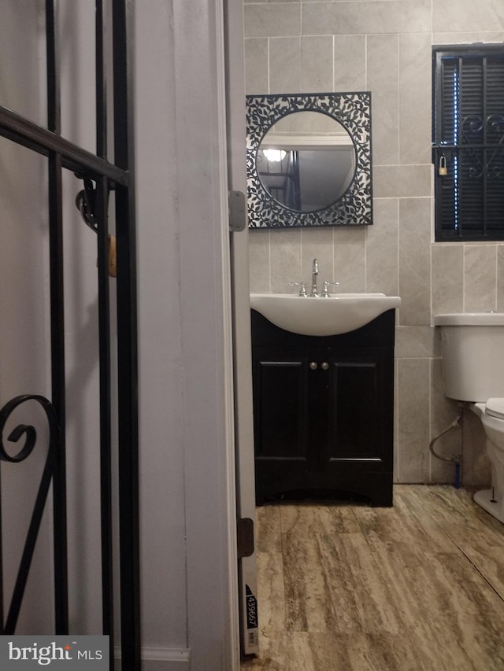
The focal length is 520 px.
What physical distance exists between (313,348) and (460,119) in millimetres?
1314

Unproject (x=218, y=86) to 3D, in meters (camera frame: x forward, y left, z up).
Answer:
(0.99, 0.06, 0.48)

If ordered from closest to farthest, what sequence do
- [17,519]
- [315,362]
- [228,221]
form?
[17,519]
[228,221]
[315,362]

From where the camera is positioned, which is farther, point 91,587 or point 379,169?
point 379,169

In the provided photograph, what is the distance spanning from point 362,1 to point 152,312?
2.12m

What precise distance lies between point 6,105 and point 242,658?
4.06 feet

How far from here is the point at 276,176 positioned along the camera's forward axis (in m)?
2.42

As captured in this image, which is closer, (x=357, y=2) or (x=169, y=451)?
(x=169, y=451)

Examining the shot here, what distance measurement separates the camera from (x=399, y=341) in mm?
2445

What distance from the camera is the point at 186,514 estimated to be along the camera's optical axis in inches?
40.3

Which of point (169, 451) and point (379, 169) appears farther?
point (379, 169)

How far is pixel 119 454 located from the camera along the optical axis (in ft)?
3.10

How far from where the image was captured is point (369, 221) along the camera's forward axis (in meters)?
2.41

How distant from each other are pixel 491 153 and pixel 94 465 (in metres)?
2.28

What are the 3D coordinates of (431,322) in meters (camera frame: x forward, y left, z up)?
(2.43, -0.84, 0.06)

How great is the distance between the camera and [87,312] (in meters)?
0.99

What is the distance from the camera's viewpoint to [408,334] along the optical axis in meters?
2.45

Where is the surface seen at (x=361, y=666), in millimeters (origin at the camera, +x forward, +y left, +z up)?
(1157, -244, -741)

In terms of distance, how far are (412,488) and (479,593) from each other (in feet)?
3.07

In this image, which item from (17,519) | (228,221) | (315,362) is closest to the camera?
(17,519)

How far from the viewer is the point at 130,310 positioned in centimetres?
93

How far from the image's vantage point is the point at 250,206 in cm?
244

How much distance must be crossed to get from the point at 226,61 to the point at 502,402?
164 cm
